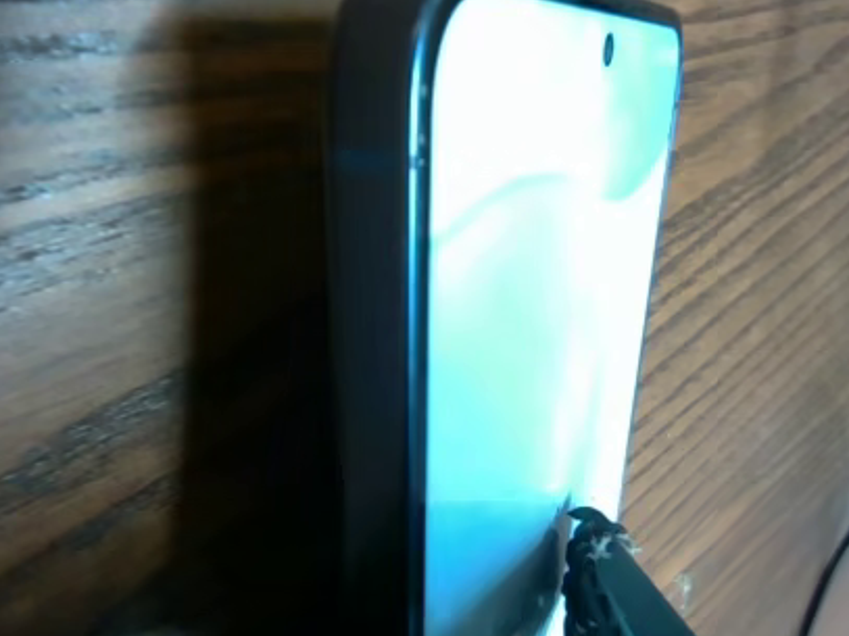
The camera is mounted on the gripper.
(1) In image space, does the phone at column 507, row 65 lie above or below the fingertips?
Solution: In the photo, the phone at column 507, row 65 is above the fingertips.
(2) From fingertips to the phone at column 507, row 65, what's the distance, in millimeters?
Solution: Estimated at 67 mm.
